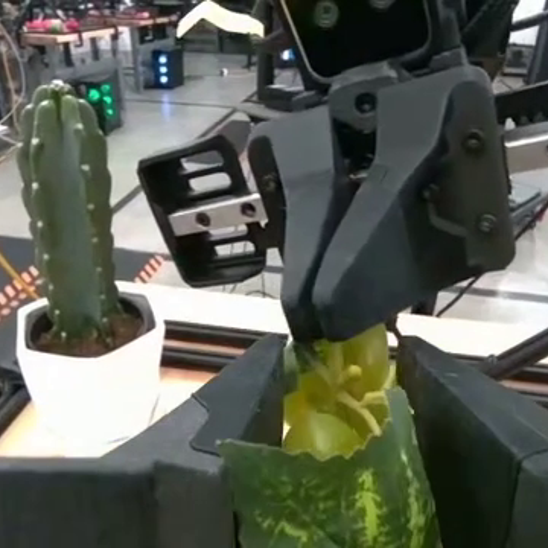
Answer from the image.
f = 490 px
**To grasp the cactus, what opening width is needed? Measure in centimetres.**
6.4 centimeters

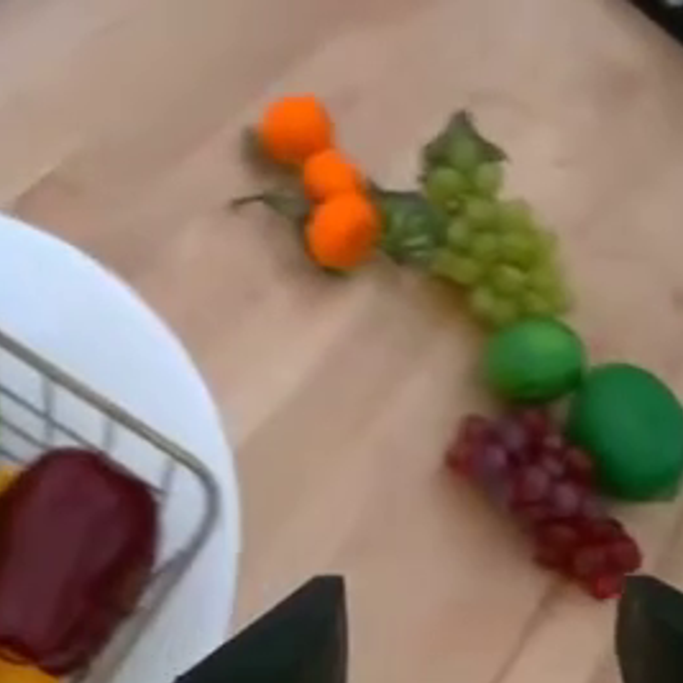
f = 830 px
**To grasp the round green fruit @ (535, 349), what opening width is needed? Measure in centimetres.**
5.8 centimeters

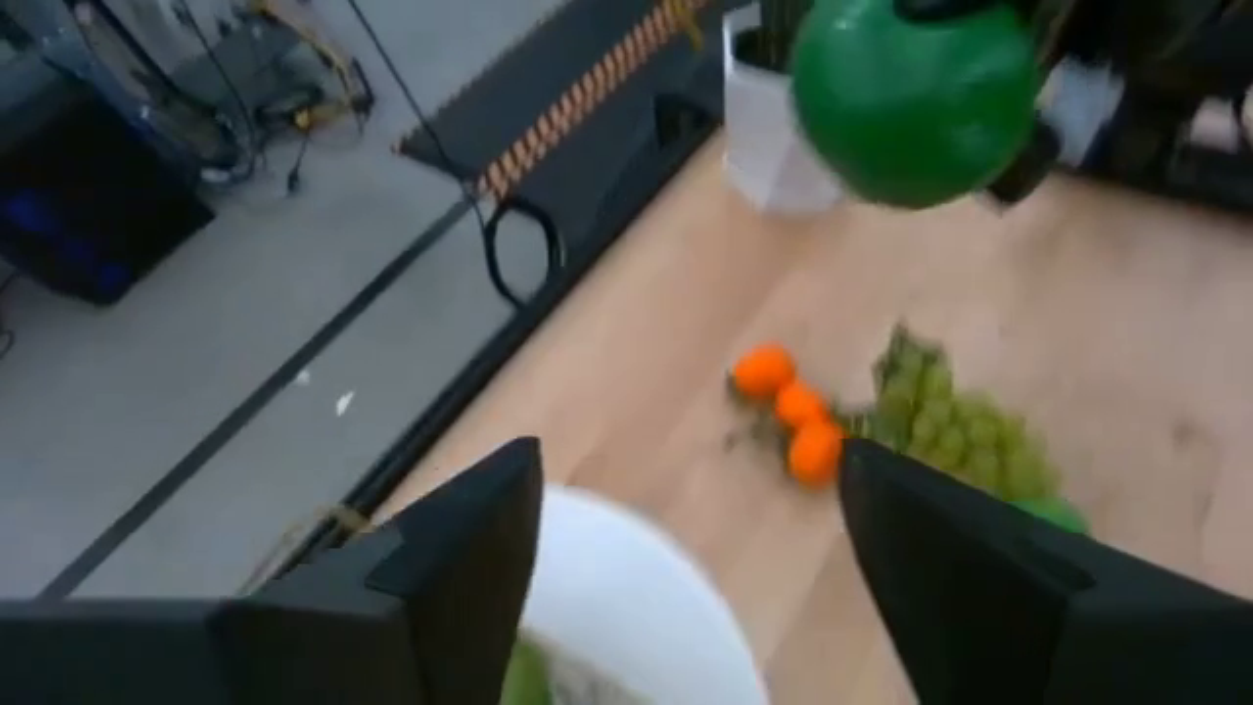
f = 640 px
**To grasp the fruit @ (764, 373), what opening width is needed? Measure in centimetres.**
4.7 centimeters

